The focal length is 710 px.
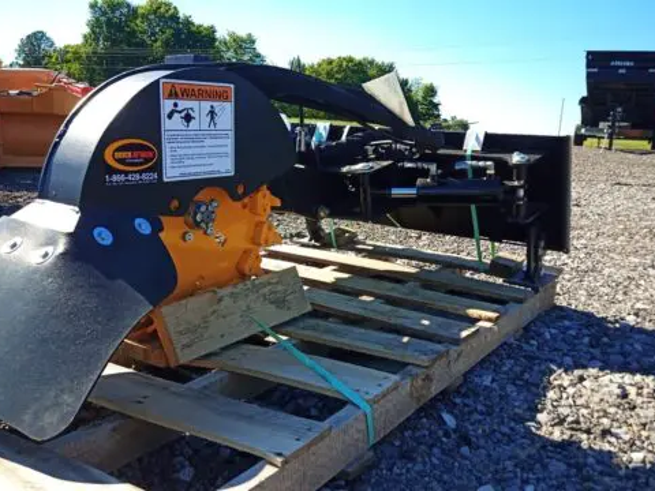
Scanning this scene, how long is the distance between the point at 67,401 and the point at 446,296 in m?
2.50

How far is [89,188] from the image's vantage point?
253 centimetres

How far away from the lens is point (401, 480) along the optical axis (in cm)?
260

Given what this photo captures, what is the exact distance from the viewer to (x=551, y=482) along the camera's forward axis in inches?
104

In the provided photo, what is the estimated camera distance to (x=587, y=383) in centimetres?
350

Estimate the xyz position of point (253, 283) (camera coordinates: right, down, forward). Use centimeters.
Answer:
(-34, 17, 328)

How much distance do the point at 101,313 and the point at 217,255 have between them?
0.87 metres

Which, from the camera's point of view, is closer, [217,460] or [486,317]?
[217,460]

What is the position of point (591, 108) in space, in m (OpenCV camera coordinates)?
(7.53, -3.91, 20.24)

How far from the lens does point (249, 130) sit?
309 centimetres

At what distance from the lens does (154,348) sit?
2.90 metres

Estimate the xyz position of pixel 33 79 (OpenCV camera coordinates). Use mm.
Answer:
(-4608, -2598, 11175)

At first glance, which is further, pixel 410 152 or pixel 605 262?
pixel 605 262

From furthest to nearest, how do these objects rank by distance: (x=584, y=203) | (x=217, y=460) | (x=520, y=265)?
(x=584, y=203) → (x=520, y=265) → (x=217, y=460)

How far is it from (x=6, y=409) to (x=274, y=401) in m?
1.37

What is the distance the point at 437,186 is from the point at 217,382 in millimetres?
1682

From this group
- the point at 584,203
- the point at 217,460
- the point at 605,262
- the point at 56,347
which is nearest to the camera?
the point at 56,347

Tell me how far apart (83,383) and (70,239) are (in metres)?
0.55

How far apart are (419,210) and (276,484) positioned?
290cm

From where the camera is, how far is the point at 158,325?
2.86 metres

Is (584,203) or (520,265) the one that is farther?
(584,203)

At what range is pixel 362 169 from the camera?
386 centimetres

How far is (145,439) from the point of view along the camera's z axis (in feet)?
8.48
